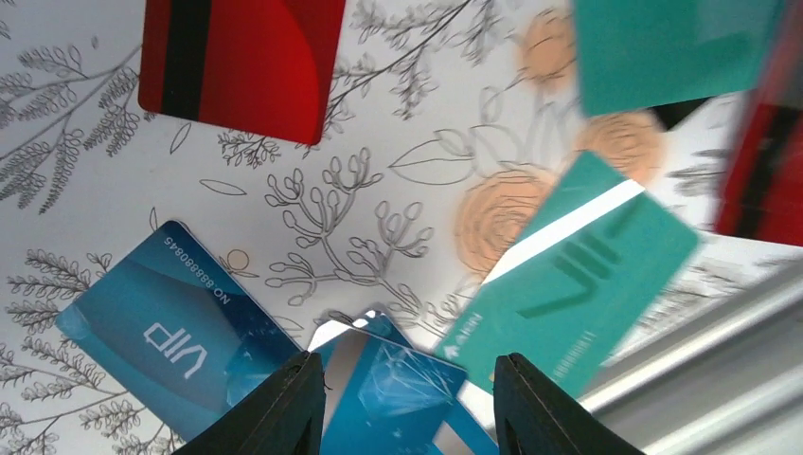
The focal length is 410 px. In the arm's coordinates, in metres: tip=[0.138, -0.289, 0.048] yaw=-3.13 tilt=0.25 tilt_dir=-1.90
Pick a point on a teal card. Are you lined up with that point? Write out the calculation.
Teal card: at (603, 246)
Spot straight below the gripper: (400, 306)
Gap right in the image ≈ 0.067 m
Gap up in the image ≈ 0.018 m
Image right, in the arm's axes = (cos(yaw), sin(yaw)) = (cos(-3.13), sin(-3.13)) = (-1.000, -0.012)
Image up, in the arm's axes = (-sin(yaw), cos(yaw)) = (0.012, -1.000)
Move = gap right × image right + gap up × image up = 0.067 × (-1.000, -0.012) + 0.018 × (0.012, -1.000) = (-0.067, -0.019) m
Target = tip + move = (0.138, -0.289) + (-0.067, -0.019) = (0.071, -0.308) m
Distance to move = √((-0.067)² + (-0.019)²) = 0.070 m
Lined up (within 0.02 m)? 0.070 ≥ 0.02, so no
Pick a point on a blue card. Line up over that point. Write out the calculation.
Blue card: at (169, 324)
Spot straight below the gripper: (400, 306)
Gap right in the image ≈ -0.076 m
Gap up in the image ≈ -0.004 m
Image right, in the arm's axes = (cos(yaw), sin(yaw)) = (cos(-3.13), sin(-3.13)) = (-1.000, -0.012)
Image up, in the arm's axes = (-sin(yaw), cos(yaw)) = (0.012, -1.000)
Move = gap right × image right + gap up × image up = -0.076 × (-1.000, -0.012) + (-0.004) × (0.012, -1.000) = (0.076, 0.005) m
Target = tip + move = (0.138, -0.289) + (0.076, 0.005) = (0.214, -0.284) m
Distance to move = √(0.076² + 0.005²) = 0.076 m
Already lined up (within 0.02 m)? 0.076 ≥ 0.02, so no
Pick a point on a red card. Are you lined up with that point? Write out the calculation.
Red card: at (238, 54)
Spot straight below the gripper: (400, 306)
Gap right in the image ≈ -0.045 m
Gap up in the image ≈ 0.079 m
Image right, in the arm's axes = (cos(yaw), sin(yaw)) = (cos(-3.13), sin(-3.13)) = (-1.000, -0.012)
Image up, in the arm's axes = (-sin(yaw), cos(yaw)) = (0.012, -1.000)
Move = gap right × image right + gap up × image up = -0.045 × (-1.000, -0.012) + 0.079 × (0.012, -1.000) = (0.046, -0.078) m
Target = tip + move = (0.138, -0.289) + (0.046, -0.078) = (0.184, -0.367) m
Distance to move = √(0.046² + (-0.078)²) = 0.091 m
Lined up (within 0.02 m)? 0.091 ≥ 0.02, so no
